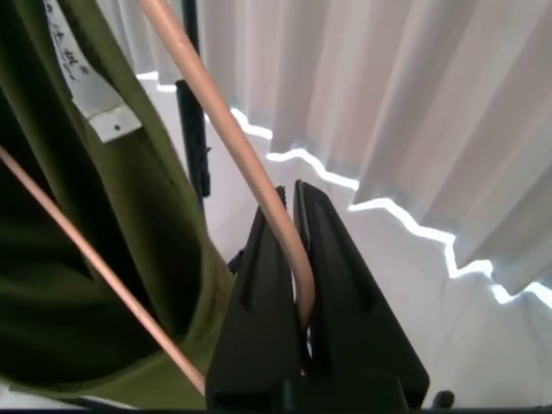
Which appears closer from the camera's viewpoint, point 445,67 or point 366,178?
point 445,67

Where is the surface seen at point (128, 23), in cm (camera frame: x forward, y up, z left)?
(167.3, 84.3, 68.0)

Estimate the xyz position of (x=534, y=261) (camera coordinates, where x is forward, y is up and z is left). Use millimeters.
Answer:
(1134, -163, -769)

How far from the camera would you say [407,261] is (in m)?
1.321

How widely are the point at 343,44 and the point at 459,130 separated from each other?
17.18 inches

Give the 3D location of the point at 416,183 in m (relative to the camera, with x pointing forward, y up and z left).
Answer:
(1.307, 0.081, -0.484)

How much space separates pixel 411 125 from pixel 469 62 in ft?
0.842

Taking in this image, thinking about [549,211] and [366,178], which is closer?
[549,211]

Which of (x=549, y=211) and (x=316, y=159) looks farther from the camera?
(x=316, y=159)

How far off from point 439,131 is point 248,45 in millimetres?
747

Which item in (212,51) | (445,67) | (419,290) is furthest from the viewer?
(212,51)

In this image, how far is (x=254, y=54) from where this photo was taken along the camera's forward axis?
1.400 m

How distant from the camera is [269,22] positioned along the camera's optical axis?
126.4cm

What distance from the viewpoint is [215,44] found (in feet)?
4.873

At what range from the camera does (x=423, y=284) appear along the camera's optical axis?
126.8 cm

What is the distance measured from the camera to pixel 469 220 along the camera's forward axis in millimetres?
1248

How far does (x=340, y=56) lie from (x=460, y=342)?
38.00 inches

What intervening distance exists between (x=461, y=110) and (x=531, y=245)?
456 mm

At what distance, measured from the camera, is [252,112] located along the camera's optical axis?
63.39 inches

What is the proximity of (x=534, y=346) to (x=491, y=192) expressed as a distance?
1.628 feet

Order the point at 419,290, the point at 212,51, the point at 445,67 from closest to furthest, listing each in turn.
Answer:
the point at 445,67
the point at 419,290
the point at 212,51

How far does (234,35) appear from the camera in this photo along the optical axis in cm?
143.2

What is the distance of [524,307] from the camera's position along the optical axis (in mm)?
1242
